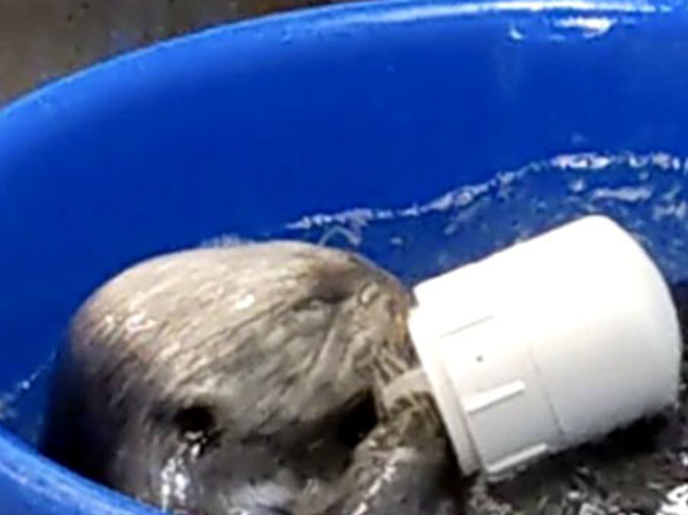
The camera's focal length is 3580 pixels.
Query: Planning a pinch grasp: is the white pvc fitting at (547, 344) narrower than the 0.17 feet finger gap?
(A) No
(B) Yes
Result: (A) No
